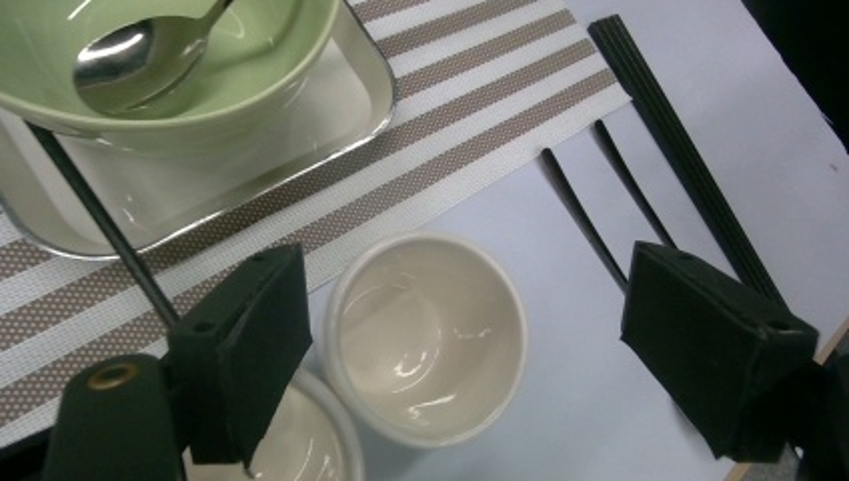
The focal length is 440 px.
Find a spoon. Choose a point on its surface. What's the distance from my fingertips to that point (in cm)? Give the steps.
Where the fingertips would meet: at (462, 269), depth ≈ 11.4 cm
Spoon: at (137, 63), depth ≈ 15.1 cm
Forward = object depth - fingertip depth = 15.1 - 11.4 = 3.7 cm
Right of the fingertips ≈ -11.1 cm
Down from the fingertips ≈ -7.0 cm
Distance = √(forward² + right² + down²) = √(3.7² + (-11.1)² + (-7.0)²) = 13.6 cm
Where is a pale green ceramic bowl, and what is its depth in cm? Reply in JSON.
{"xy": [269, 37], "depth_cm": 18.5}
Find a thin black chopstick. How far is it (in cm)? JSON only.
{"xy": [561, 183], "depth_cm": 23.7}
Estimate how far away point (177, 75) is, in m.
0.16
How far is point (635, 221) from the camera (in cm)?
25.0
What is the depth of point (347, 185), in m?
0.20
